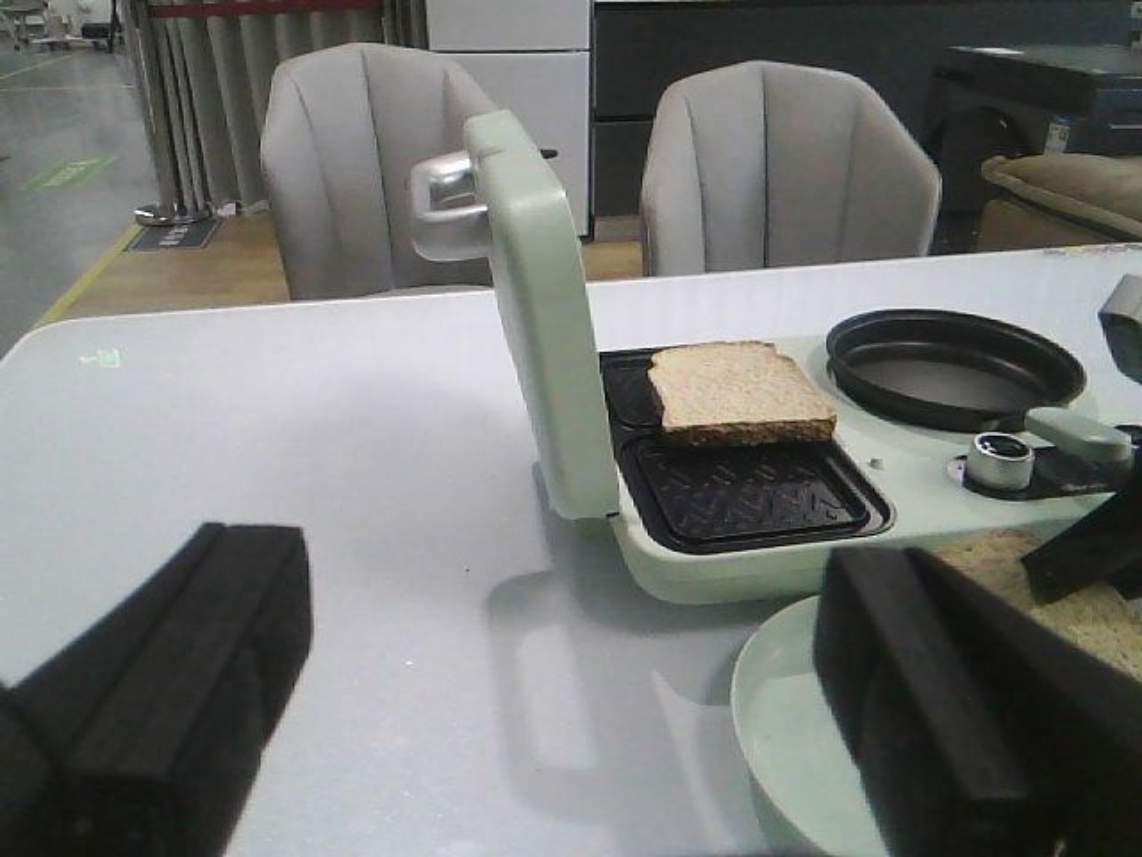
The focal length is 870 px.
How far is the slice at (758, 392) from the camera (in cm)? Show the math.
Real span: about 10.5 cm
Edges: (658, 397), (818, 390)
Span in the image = sqrt((818 - 658)^2 + (397 - 390)^2) = 160 px
Distance = focal length * real span / span in the image = 870 * 10.5 / 160 = 57.1 cm
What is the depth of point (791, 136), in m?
1.444
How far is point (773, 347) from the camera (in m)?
0.638
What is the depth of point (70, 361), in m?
0.788
